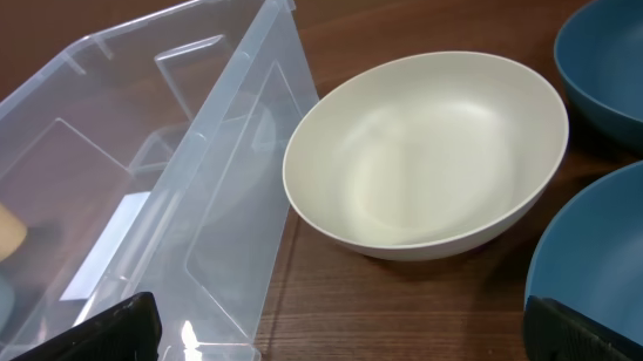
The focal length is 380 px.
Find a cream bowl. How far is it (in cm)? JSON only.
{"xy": [431, 152], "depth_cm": 32.0}
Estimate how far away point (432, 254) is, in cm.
22.1
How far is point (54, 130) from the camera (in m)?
0.377
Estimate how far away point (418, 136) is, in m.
0.334
